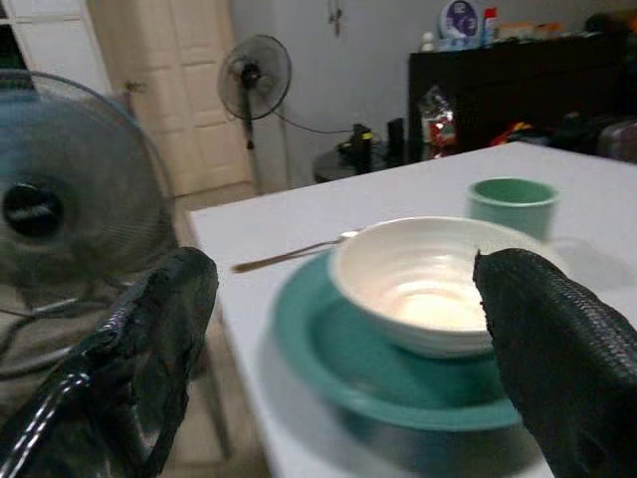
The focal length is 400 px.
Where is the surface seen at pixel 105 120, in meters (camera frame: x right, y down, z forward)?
(-0.377, -0.201, 0.708)

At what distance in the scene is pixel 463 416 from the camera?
0.717 feet

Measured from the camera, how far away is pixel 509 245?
12.50 inches

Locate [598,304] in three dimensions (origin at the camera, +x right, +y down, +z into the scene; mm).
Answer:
(48, 12, 68)

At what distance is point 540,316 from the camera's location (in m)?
0.07

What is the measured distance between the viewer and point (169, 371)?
0.07m

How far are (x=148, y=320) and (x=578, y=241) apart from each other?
1.611ft

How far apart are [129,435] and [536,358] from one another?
7.1 centimetres

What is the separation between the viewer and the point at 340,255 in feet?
1.05

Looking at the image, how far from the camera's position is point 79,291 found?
0.81 m

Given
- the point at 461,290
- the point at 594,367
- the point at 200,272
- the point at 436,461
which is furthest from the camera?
the point at 461,290

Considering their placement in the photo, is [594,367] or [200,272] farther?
[200,272]

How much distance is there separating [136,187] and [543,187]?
2.181ft

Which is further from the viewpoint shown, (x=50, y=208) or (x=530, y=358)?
(x=50, y=208)

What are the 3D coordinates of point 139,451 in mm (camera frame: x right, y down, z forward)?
(-28, 33, 62)

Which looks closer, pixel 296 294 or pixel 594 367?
pixel 594 367

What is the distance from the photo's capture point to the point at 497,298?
0.09 meters

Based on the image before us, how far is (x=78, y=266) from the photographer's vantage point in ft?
2.52

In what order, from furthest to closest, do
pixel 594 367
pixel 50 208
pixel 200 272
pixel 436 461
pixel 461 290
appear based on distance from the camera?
pixel 50 208, pixel 461 290, pixel 436 461, pixel 200 272, pixel 594 367

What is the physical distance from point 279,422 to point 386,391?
0.07 meters

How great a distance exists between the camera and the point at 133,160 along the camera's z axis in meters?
0.74

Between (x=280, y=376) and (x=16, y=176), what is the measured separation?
648mm

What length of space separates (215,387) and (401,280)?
675 millimetres
